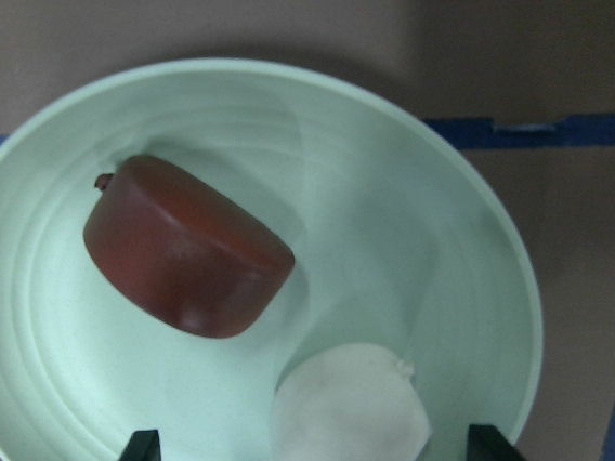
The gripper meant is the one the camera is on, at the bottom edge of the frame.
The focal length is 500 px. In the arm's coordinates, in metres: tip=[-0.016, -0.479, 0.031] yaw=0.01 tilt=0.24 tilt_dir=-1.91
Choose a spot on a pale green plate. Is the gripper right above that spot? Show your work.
Pale green plate: pixel (414, 264)
Where the gripper would land: (310, 441)
Gap right in the image ≈ 0.034 m
Gap up in the image ≈ 0.049 m
Image right, in the arm's axes = (cos(yaw), sin(yaw)) = (cos(0.01), sin(0.01)) = (1.000, 0.010)
Image up, in the arm's axes = (-sin(yaw), cos(yaw)) = (-0.010, 1.000)
Move = gap right · image right + gap up · image up = 0.034 · (1.000, 0.010) + 0.049 · (-0.010, 1.000) = (0.034, 0.049) m
Target = tip + move = (-0.016, -0.479) + (0.034, 0.049) = (0.018, -0.430) m
Distance to move = √(0.034² + 0.049²) = 0.060 m
Lined up (within 0.02 m)? 0.060 ≥ 0.02, so no
